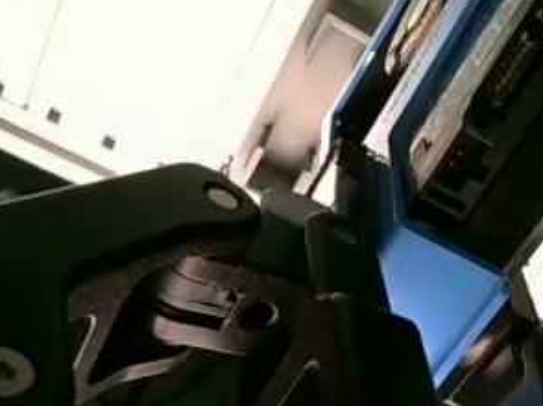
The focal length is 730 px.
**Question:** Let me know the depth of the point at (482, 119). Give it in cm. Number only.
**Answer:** 12.0

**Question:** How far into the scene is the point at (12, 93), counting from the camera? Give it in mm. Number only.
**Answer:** 520

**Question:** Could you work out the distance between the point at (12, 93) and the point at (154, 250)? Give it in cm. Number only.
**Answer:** 45.9

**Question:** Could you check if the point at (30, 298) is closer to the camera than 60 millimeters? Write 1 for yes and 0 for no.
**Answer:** 0

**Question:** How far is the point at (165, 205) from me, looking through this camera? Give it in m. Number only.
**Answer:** 0.103

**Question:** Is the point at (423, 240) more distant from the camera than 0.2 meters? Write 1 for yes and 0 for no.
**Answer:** 0

